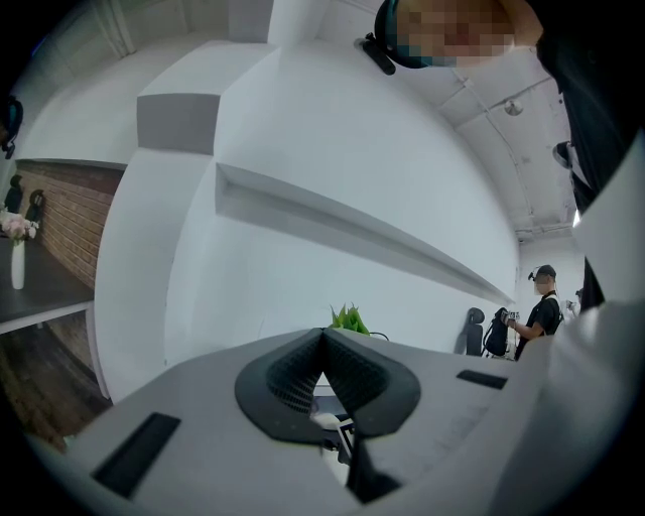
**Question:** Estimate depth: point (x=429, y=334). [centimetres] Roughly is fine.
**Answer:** 90 centimeters.

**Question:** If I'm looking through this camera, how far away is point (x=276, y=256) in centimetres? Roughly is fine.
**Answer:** 63 centimeters, roughly.

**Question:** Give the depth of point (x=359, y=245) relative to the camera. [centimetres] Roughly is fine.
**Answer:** I'd say 75 centimeters.

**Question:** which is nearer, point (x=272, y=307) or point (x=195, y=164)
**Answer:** Pretty sure it's point (x=195, y=164).

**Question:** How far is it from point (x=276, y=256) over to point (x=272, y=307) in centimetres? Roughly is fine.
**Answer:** About 22 centimeters.

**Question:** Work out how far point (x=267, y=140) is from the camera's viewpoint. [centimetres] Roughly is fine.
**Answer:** Roughly 47 centimeters from the viewpoint.

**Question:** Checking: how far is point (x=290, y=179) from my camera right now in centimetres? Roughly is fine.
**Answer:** Its depth is about 49 centimeters.

